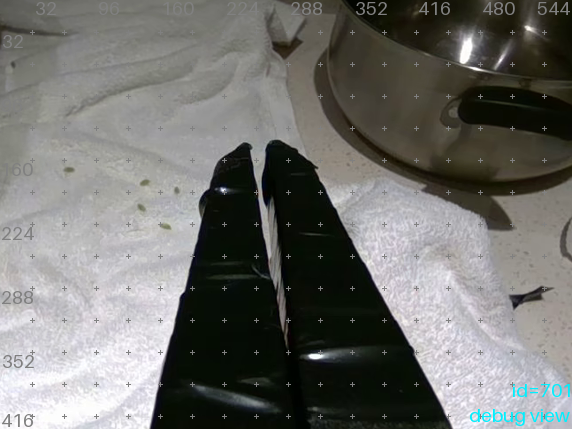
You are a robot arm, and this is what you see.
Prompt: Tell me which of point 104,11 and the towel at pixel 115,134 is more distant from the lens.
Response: point 104,11

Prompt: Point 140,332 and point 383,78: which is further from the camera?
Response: point 383,78

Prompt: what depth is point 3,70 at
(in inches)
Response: 19.2 inches

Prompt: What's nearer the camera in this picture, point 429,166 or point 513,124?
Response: point 513,124

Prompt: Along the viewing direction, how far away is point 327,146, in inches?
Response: 19.1 inches

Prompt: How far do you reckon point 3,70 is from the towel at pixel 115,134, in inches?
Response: 5.5 inches

